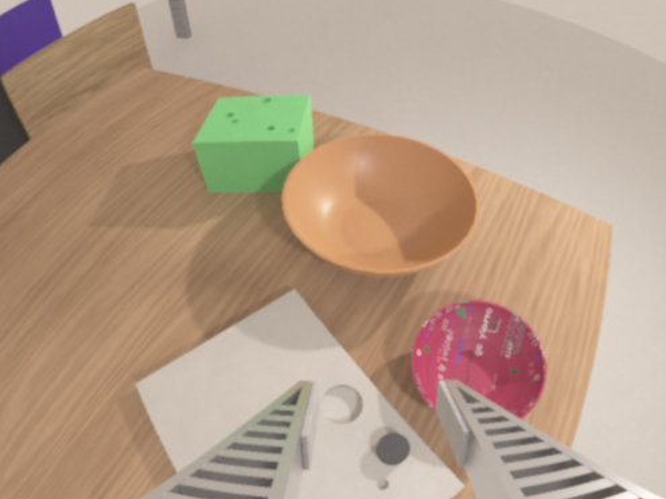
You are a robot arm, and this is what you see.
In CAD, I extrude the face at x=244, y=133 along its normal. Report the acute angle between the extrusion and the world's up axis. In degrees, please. 1°
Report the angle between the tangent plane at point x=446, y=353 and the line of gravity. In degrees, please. 56°
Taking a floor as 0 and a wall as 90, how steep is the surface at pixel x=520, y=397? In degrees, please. 41°
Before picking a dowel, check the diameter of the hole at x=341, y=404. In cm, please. 3 centimeters
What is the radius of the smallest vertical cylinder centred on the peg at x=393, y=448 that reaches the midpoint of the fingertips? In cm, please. 2 centimeters
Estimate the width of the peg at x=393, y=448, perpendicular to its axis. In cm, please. 2 centimeters
